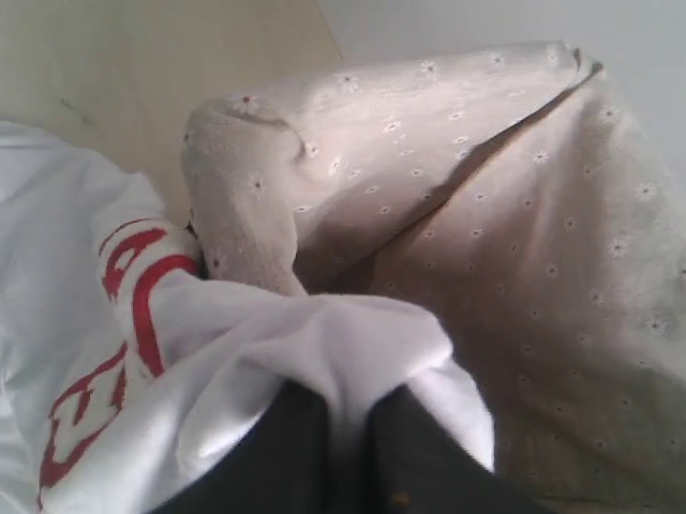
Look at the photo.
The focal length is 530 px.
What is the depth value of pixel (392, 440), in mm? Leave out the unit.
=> 77
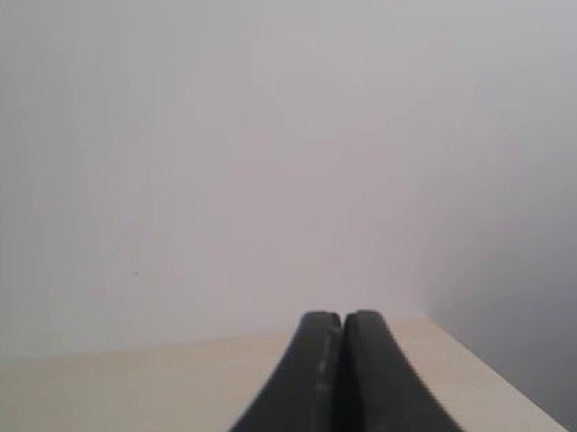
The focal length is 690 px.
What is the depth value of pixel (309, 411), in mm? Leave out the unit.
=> 85
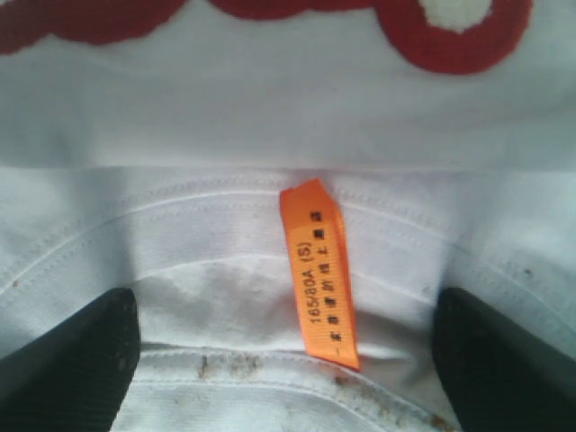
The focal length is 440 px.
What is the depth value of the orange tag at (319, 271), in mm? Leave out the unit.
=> 106
